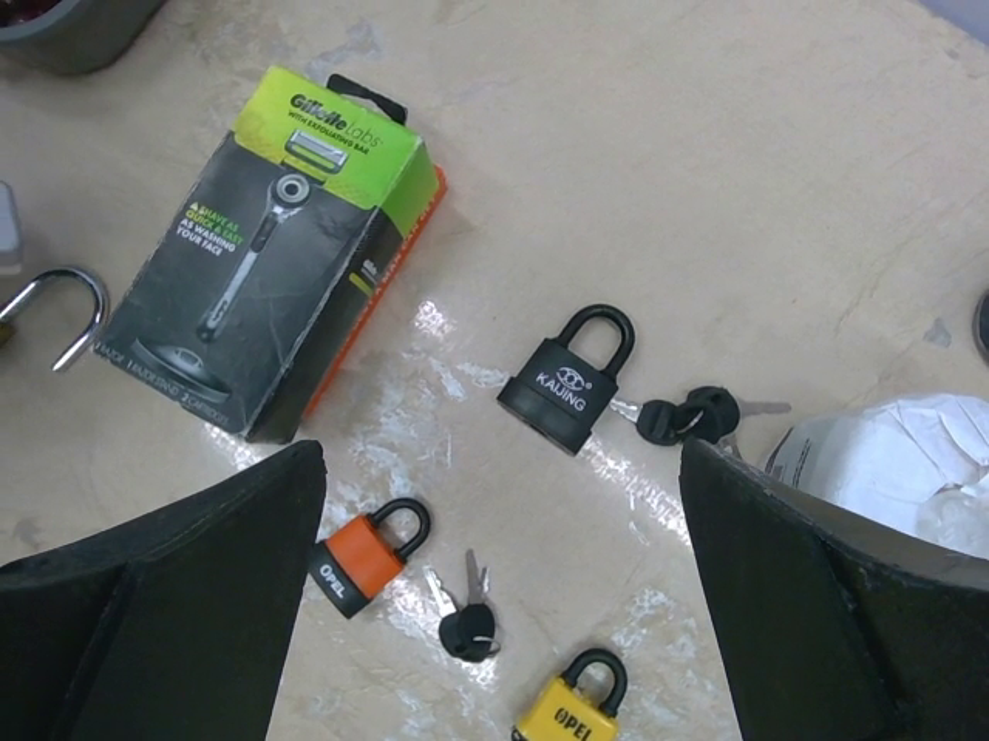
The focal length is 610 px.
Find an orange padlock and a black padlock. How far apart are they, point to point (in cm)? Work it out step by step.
Orange padlock: pixel (359, 564), depth: about 34.5 cm
Black padlock: pixel (563, 386), depth: about 34.8 cm
Gap in the image plane: about 15.4 cm
Depth gap = 34.8 - 34.5 = 0.3 cm
Straight-line distance = sqrt(gap in the image plane^2 + depth gap^2) = sqrt(15.4^2 + 0.3^2) = 15.4 cm
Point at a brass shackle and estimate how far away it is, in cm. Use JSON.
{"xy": [101, 300], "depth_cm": 39.2}
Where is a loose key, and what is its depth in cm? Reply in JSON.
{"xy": [469, 625], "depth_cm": 34.5}
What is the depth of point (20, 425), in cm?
38.6
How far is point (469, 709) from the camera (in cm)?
35.3
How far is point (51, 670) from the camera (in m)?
0.060
